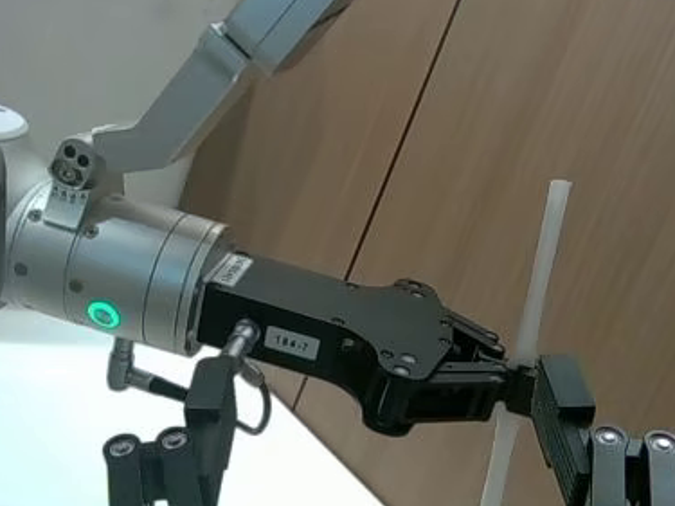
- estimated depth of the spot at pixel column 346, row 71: 0.898 m
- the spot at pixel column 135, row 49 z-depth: 1.067 m
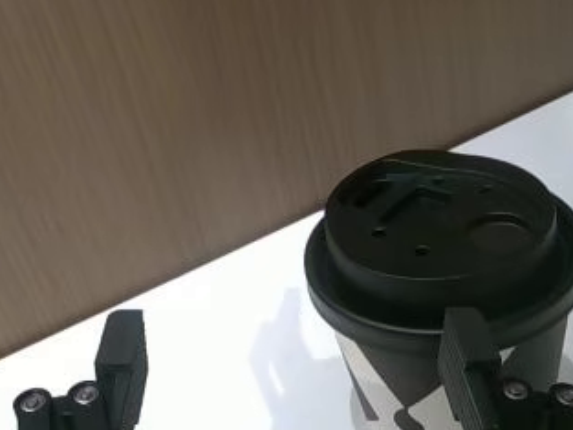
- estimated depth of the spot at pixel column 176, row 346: 0.353 m
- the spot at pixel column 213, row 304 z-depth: 0.374 m
